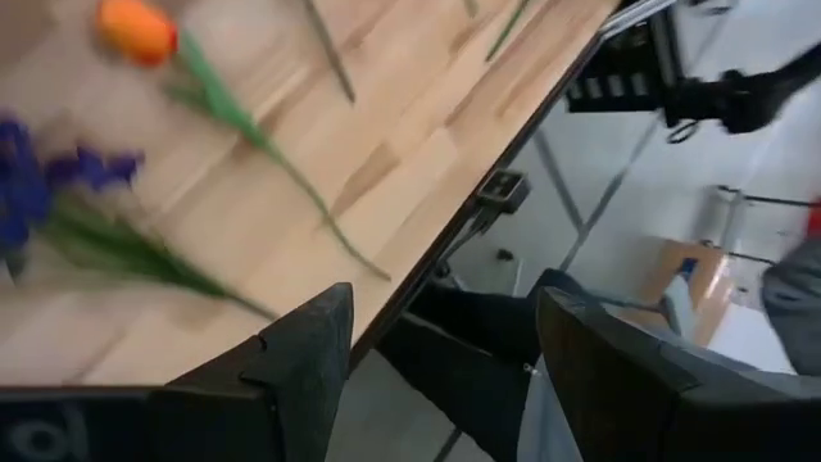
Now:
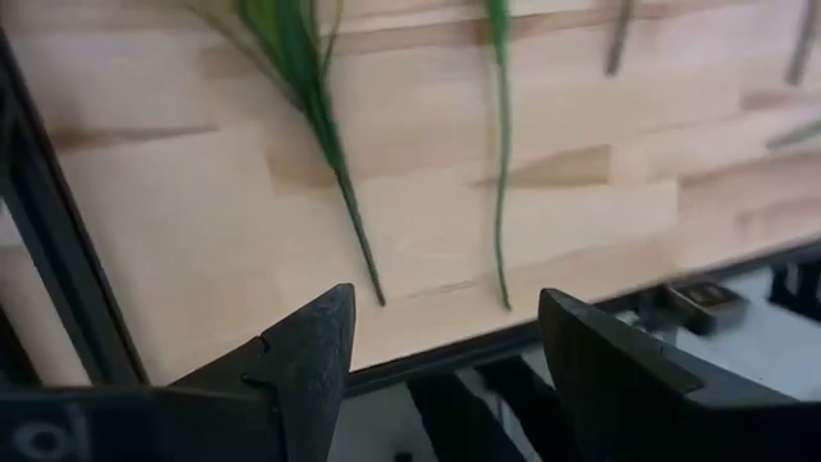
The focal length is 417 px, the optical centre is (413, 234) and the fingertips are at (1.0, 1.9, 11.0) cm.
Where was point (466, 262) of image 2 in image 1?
[343, 275]
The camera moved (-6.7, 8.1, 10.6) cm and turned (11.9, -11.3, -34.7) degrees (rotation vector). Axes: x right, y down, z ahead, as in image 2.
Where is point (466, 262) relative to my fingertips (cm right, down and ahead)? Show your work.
Match in image 1: (343, 275)
Lens distortion: small
Corrected for the turn = (343, 275) rotated by (-11.9, 11.3, 34.7) degrees = (383, 334)
Disparity in x = 383 - 466 = -83 px
Pixels from centre = 383 - 413 = -30 px
Depth = (focal length * move right - pixels from centre * move ahead) / disparity = (417 * (-6.7) - (-30) * 10.6) / (-83) = (-2793.9 - (-318)) / (-83) = -2475.9 / (-83) = 29.8 cm
Right of the camera = (x - centre x) * depth / focal length = (466 - 413) * 29.8 / 417 = 3.8 cm
Down from the camera = (y - centre y) * depth / focal length = (262 - 234) * 29.8 / 417 = 2.0 cm
Offset = (right, down, depth) - fingertips = (3.8, 2.0, 29.8) - (1.0, 1.9, 11.0) = (2.8, 0.1, 18.8) cm
Between the fingers? no
